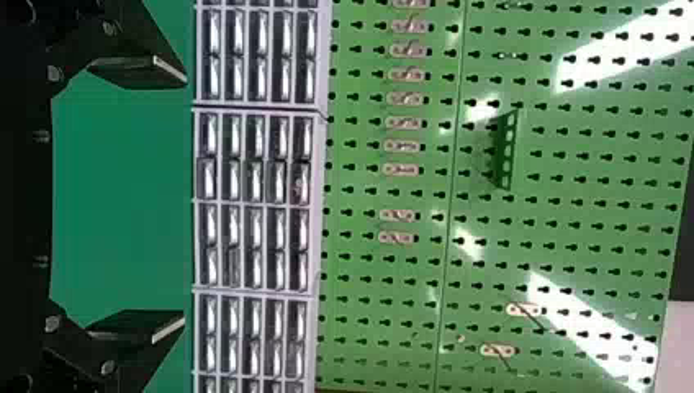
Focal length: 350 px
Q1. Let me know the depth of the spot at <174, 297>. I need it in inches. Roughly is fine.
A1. 23 in.

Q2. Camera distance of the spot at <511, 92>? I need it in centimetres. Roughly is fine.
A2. 74 cm.

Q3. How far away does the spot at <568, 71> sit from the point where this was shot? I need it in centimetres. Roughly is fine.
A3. 73 cm.

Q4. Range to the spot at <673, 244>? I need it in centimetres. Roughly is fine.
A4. 76 cm.

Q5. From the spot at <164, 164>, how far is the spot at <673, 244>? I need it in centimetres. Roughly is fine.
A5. 102 cm.

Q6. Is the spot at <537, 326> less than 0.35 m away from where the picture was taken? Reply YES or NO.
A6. NO.

